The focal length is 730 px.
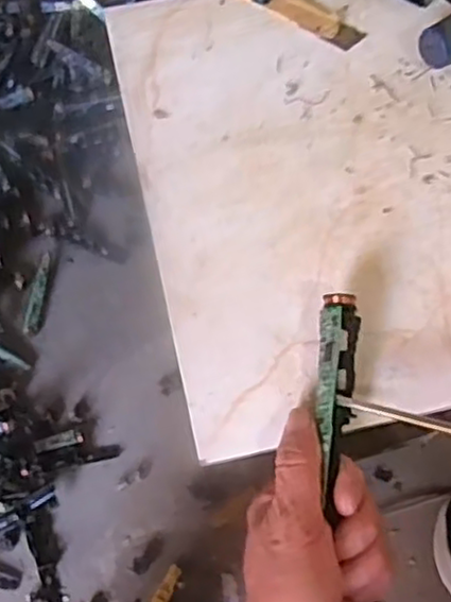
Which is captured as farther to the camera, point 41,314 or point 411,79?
point 41,314

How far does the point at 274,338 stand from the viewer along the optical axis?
390mm

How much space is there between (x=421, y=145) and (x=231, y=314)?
157mm

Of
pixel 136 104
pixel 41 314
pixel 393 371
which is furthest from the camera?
pixel 41 314

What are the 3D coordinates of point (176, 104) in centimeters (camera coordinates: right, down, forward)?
(-2.8, -11.7, 44.2)

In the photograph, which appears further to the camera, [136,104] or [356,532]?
[136,104]

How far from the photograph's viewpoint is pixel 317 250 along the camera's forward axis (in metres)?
0.410

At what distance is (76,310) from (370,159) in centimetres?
52.0

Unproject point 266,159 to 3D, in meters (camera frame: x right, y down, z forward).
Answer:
(0.025, -0.081, 0.428)

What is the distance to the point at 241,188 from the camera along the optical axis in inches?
16.54

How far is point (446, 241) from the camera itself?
0.414 meters

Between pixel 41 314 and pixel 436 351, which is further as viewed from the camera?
pixel 41 314

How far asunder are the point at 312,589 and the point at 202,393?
11.5 cm

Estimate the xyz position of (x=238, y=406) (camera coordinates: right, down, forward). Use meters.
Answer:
(0.007, 0.055, 0.381)

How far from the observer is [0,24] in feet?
3.144

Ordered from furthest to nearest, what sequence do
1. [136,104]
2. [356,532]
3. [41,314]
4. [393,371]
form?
[41,314], [136,104], [393,371], [356,532]

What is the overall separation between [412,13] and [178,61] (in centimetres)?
15.0

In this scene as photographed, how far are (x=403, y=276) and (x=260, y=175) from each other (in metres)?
0.100

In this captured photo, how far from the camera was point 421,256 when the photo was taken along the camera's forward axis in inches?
16.14

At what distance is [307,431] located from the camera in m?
0.359

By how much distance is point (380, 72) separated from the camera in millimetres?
455

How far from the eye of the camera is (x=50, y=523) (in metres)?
0.777

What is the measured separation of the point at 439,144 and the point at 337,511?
0.227 meters
